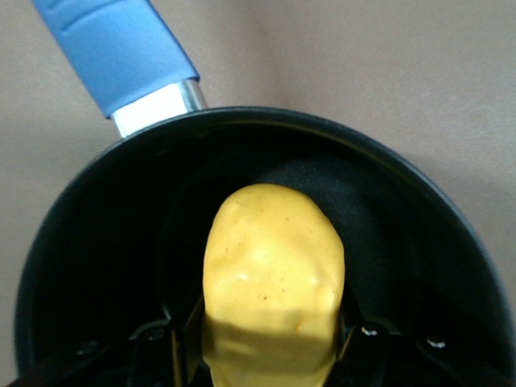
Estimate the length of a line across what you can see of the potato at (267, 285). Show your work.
Physical size: about 5.1 cm
Opposite edges: (203, 285), (343, 285)
Apparent size = 343 - 203 = 140 px
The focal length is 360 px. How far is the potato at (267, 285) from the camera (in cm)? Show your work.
Depth = focal length * physical size / apparent size = 360 * 5.1 / 140 = 13.1 cm
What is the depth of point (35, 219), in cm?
21.8
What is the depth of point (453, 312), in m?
0.135
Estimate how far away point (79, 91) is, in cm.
20.7
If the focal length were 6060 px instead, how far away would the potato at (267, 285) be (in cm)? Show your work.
Depth = focal length * physical size / apparent size = 6060 * 5.1 / 140 = 220.8 cm
